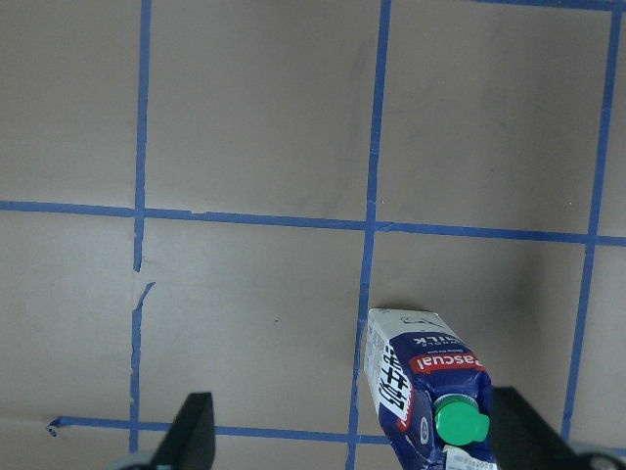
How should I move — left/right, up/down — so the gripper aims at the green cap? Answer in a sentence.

Shift 3 inches right and 3 inches down.

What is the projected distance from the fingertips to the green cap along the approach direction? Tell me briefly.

Roughly 5 inches.

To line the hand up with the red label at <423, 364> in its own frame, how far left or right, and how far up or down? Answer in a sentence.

Shift 3 inches right and 2 inches down.

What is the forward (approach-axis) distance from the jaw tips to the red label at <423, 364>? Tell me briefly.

6 inches or so.

